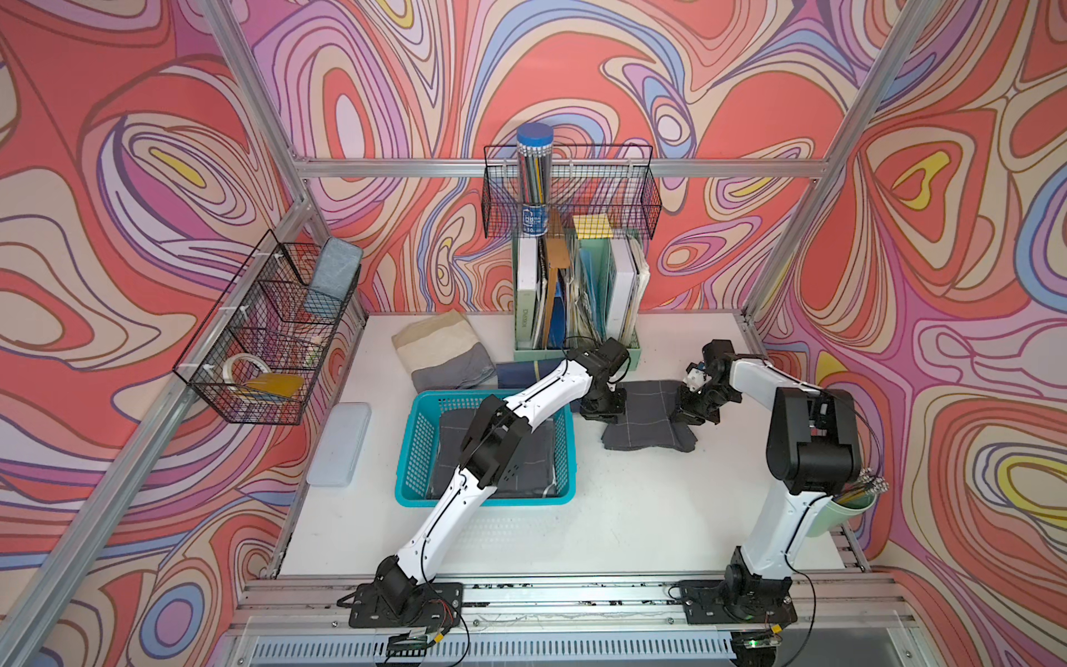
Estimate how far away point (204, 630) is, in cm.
68.0
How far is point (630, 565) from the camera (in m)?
0.805
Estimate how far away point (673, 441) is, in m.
0.927
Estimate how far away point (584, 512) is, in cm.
86.5
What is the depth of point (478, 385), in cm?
106.2
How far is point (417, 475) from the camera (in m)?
0.860
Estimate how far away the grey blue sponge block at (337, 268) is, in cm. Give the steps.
Actual size ≈ 11.8 cm
Edge pixels: (324, 294), (350, 241)
Apparent size = √((350 − 324)² + (294 − 241)²) = 59 px
Focal length ≈ 410 px
Distance from the camera = focal length × actual size ÷ apparent size = 410 × 11.8 ÷ 59 = 82.0 cm
